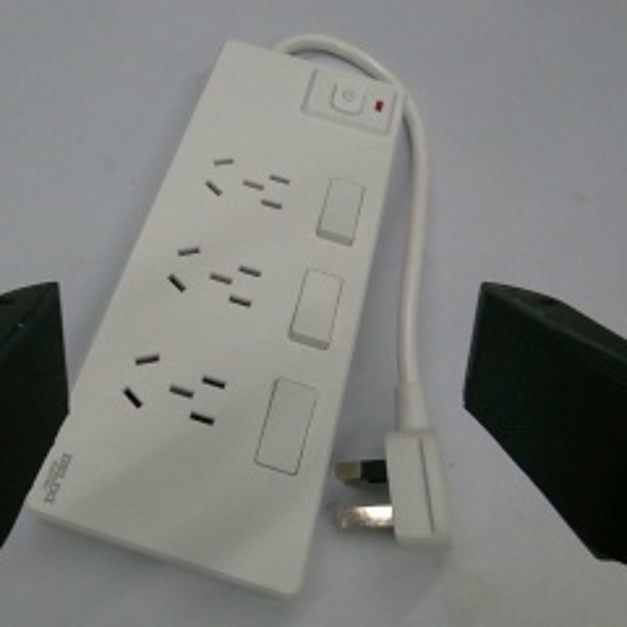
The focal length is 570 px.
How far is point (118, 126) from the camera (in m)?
0.261
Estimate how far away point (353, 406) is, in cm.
20.9
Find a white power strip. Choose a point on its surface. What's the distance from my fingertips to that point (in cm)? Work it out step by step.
Where the fingertips would meet: pixel (278, 351), depth ≈ 11.4 cm
White power strip: pixel (231, 314), depth ≈ 19.5 cm
Forward = object depth - fingertip depth = 19.5 - 11.4 = 8.1 cm
Right of the fingertips ≈ -0.9 cm
Down from the fingertips ≈ -0.7 cm
Total distance = √(forward² + right² + down²) = √(8.1² + (-0.9)² + (-0.7)²) = 8.2 cm
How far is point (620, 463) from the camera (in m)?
0.075
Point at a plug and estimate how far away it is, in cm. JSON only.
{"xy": [401, 492], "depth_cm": 16.7}
